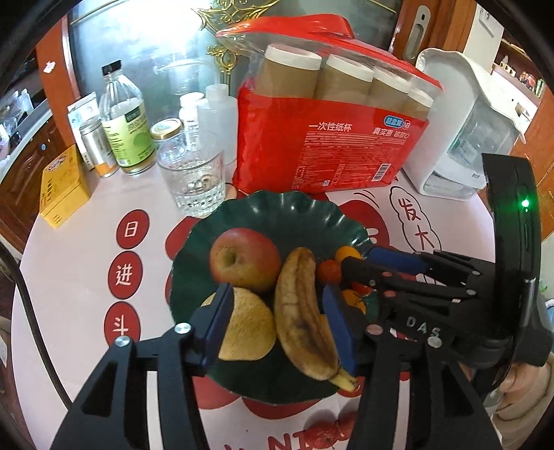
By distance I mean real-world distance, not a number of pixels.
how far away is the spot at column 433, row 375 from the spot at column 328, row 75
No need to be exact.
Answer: 0.24 m
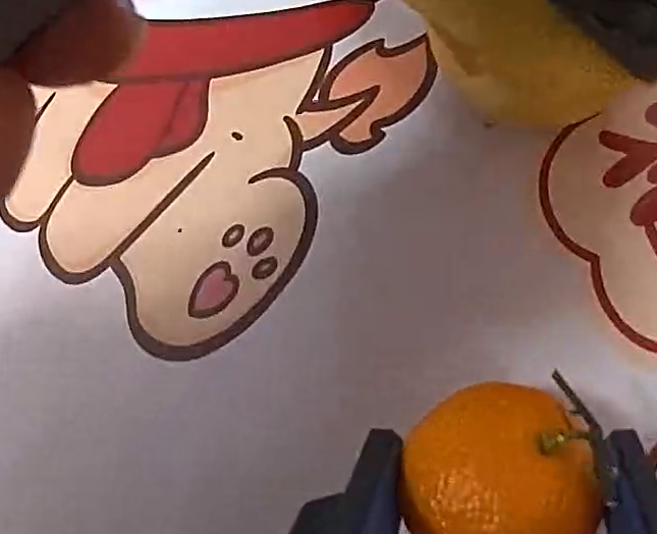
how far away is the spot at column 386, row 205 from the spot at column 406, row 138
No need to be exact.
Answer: 0.02 m
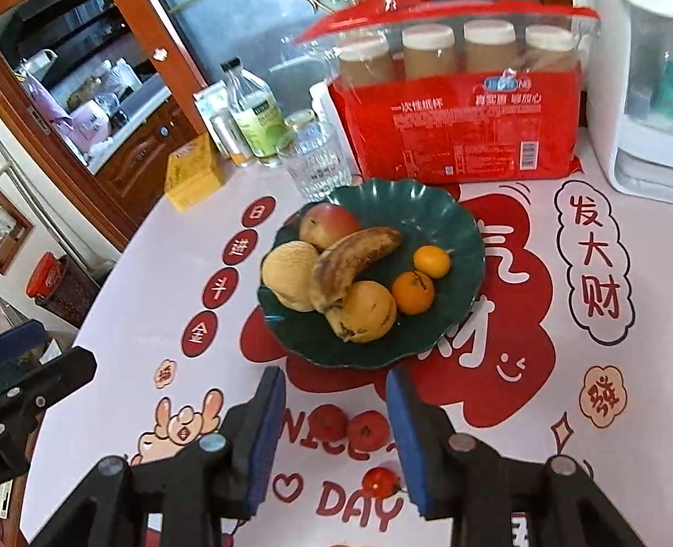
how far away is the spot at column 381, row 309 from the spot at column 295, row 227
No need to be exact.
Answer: 0.18 m
